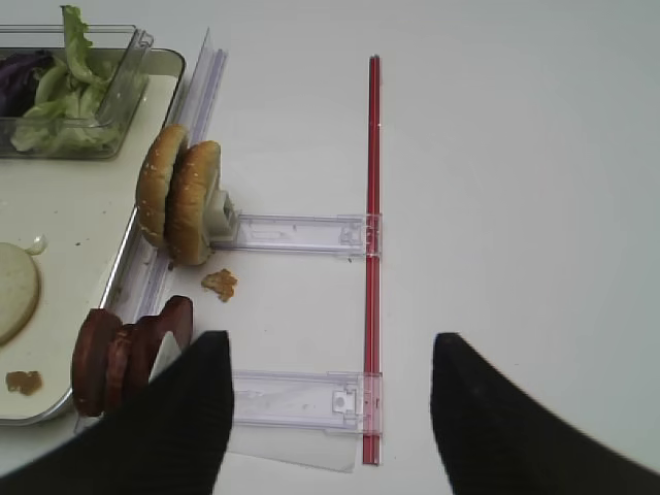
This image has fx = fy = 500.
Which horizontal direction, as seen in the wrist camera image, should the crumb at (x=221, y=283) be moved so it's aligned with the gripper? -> right
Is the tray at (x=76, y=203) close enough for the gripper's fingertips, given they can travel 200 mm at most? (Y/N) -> N
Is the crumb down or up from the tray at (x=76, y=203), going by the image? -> down
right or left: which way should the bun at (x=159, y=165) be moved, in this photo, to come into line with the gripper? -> right
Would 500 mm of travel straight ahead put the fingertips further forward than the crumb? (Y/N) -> Y
